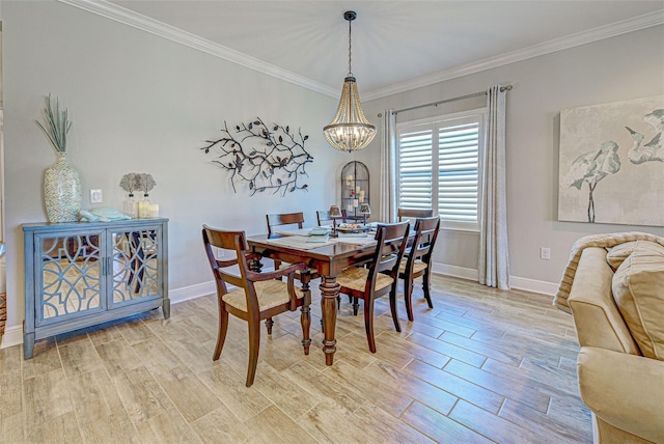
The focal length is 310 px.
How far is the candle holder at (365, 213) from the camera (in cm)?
288.5
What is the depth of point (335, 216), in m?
2.662
